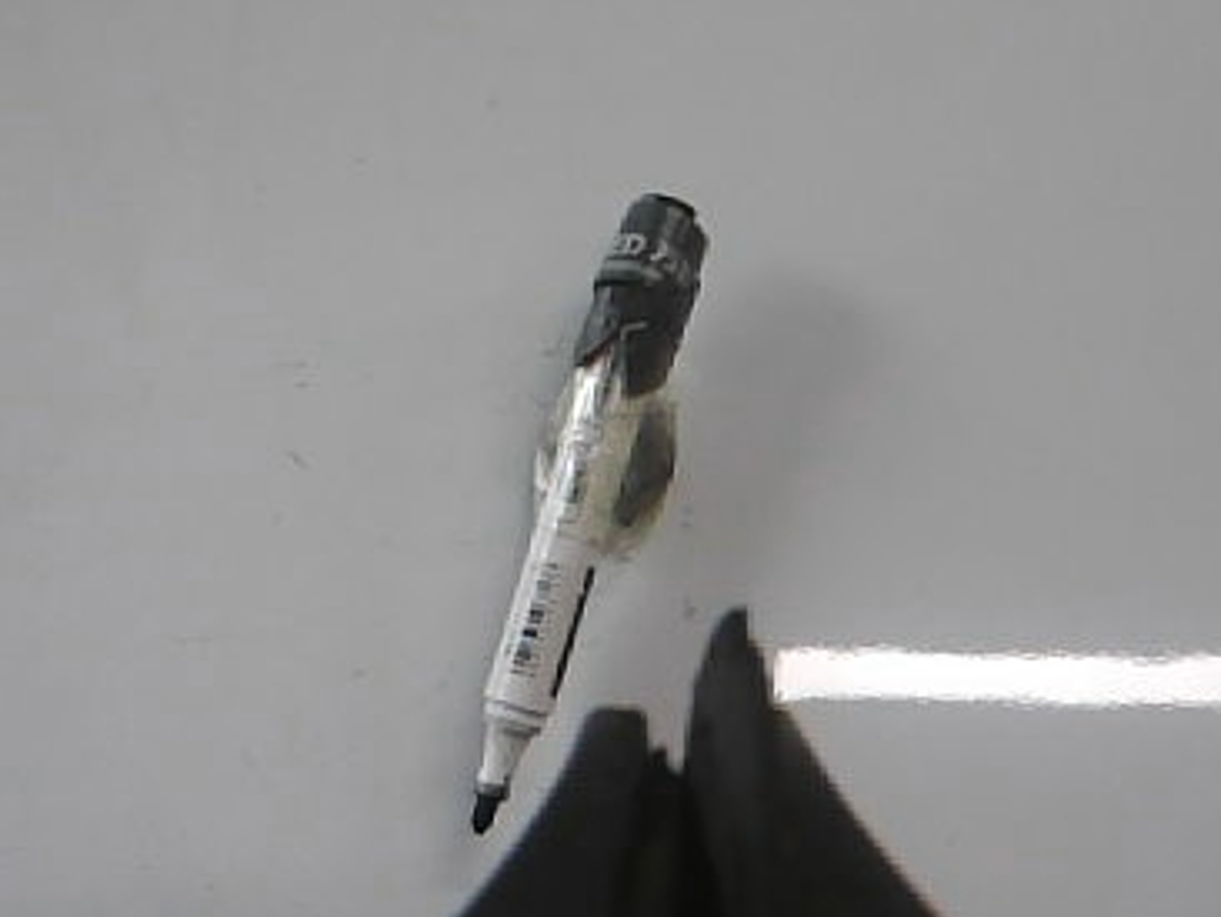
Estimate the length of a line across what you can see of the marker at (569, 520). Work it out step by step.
Actual span ≈ 13.6 cm
Edge pixels: (473, 820), (673, 202)
Span in pixels = √((673 − 473)² + (820 − 202)²) = 650 px
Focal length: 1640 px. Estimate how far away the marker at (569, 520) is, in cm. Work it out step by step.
Distance = focal length × actual span / span in pixels = 1640 × 13.6 / 650 = 34.3 cm
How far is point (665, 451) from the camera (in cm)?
36.0
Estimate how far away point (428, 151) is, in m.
0.38
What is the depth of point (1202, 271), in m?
0.38
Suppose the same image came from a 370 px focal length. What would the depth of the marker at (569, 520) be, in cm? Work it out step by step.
Distance = focal length × actual span / span in pixels = 370 × 13.6 / 650 = 7.7 cm
